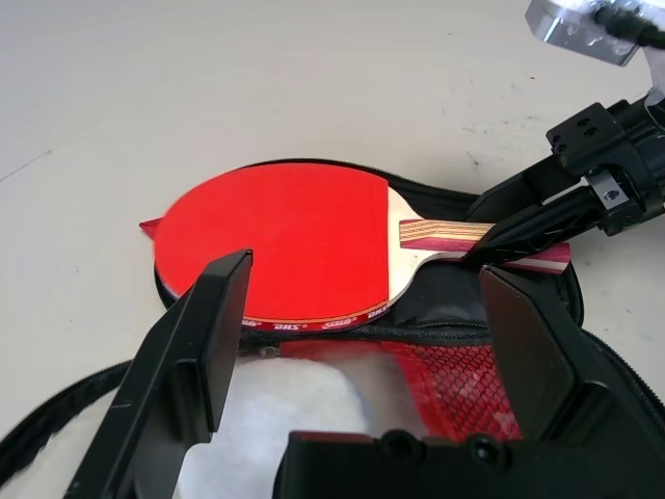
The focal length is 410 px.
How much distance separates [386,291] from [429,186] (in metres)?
0.117

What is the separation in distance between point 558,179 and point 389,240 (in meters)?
0.109

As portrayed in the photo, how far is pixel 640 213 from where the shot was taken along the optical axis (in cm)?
20.4

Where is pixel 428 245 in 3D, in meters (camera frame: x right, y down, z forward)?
(0.059, -0.004, 0.253)

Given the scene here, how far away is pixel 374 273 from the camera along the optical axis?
0.238m

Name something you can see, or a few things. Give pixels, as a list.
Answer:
- paddle (282, 243)

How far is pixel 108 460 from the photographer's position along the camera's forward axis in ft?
0.195

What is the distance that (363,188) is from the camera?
0.934 feet

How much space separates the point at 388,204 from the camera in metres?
0.275

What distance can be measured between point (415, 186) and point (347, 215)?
74mm

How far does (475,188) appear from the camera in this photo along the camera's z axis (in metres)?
0.314

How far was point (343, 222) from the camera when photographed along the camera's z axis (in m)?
0.265

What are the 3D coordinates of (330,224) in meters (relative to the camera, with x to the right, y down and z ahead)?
(-0.001, -0.018, 0.264)

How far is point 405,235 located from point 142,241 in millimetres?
182

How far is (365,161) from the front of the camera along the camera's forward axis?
337 mm
